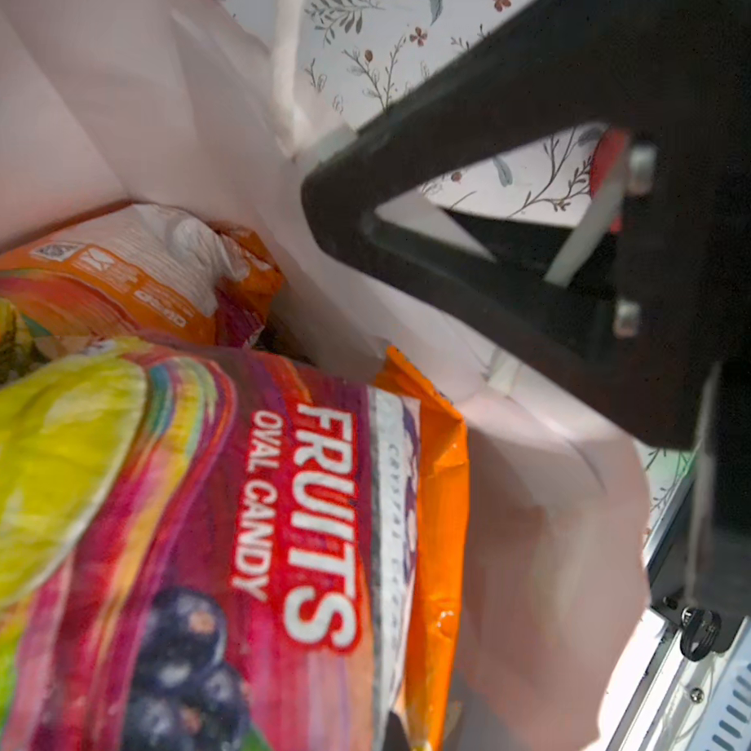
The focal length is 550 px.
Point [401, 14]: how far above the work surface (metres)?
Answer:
0.00 metres
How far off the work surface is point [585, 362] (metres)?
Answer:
0.27 metres
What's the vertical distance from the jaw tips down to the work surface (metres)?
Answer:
0.26 metres
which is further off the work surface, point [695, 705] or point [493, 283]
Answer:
point [493, 283]
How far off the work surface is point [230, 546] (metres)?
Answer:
0.28 metres
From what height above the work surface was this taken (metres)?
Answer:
0.36 metres
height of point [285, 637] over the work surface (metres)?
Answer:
0.28 metres
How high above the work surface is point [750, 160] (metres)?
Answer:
0.31 metres
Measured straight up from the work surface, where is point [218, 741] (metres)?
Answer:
0.29 metres
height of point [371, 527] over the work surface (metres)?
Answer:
0.27 metres
